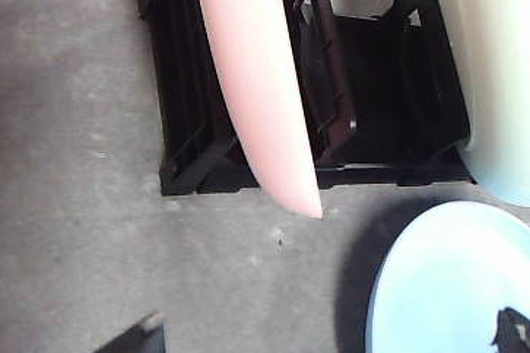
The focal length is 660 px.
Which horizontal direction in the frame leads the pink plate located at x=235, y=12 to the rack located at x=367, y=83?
right
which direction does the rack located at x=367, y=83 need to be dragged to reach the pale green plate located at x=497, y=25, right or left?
right
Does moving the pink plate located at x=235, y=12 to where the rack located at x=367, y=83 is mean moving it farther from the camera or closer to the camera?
farther
